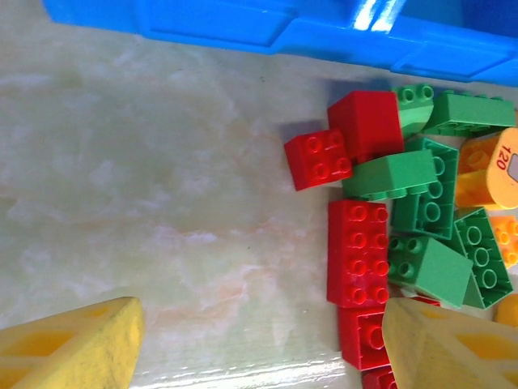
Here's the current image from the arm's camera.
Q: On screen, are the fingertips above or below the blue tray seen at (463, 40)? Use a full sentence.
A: In the image, the fingertips are below the blue tray seen at (463, 40).
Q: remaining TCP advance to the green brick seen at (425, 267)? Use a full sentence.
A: The approach-axis offset between the TCP and the green brick seen at (425, 267) is 3.1in.
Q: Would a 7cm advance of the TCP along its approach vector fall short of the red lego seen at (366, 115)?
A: yes
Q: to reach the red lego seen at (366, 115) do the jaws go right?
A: yes
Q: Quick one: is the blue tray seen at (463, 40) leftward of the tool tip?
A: no
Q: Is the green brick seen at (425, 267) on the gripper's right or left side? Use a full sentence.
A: Relative to the end effector, the green brick seen at (425, 267) falls on the right.
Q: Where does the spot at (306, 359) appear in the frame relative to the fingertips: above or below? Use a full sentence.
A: The spot at (306, 359) appears below the fingertips in the frame.
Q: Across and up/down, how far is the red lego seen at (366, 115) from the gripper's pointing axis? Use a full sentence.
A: The alignment correction needed for the red lego seen at (366, 115) in gripper coordinates is 2.4in right and 0.8in up.
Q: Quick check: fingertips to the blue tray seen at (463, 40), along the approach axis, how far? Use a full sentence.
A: Looking down the gripper's axis, the fingertips are behind the blue tray seen at (463, 40) by 5.6in.
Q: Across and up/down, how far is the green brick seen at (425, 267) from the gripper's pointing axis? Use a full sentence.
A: Aligning the claw with the green brick seen at (425, 267) in the gripper frame takes 3.9in right and 2.3in down.
